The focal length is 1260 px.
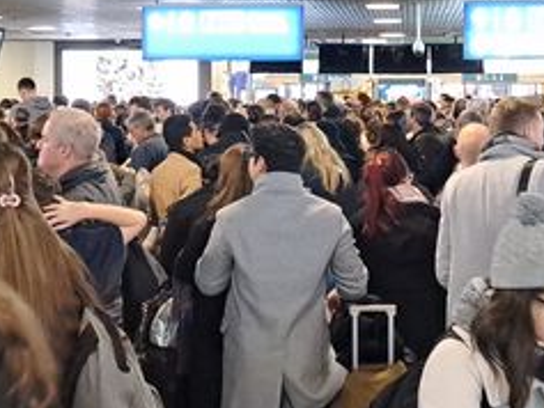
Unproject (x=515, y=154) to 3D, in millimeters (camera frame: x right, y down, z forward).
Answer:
(1001, -204, 5194)

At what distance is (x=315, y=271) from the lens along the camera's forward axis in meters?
4.56

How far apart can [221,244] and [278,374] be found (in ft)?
1.68

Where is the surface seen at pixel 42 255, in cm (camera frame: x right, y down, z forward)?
(-59, 13, 327)

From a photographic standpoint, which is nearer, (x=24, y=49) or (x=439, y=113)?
(x=439, y=113)

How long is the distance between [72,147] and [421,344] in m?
1.67

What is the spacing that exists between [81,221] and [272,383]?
93cm

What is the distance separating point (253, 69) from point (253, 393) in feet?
75.1

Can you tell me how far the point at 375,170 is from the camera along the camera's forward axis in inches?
215

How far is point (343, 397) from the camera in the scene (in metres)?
4.48

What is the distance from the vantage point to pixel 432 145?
29.0 ft

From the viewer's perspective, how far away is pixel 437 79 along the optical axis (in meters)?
33.1

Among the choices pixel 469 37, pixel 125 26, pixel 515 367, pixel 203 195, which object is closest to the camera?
pixel 515 367

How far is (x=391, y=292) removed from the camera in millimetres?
5341

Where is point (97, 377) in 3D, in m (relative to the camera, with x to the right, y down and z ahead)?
(-0.44, 0.43, 3.18)

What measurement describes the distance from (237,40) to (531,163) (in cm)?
1046

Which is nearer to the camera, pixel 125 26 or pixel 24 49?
pixel 125 26

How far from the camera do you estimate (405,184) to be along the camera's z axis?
5.54 meters

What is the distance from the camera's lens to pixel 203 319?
4.73 m

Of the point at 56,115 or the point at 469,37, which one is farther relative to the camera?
the point at 469,37

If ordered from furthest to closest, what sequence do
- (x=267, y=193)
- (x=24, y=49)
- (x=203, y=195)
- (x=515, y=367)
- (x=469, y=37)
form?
(x=24, y=49), (x=469, y=37), (x=203, y=195), (x=267, y=193), (x=515, y=367)

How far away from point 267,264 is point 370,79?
25778mm

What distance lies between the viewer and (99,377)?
10.4 feet
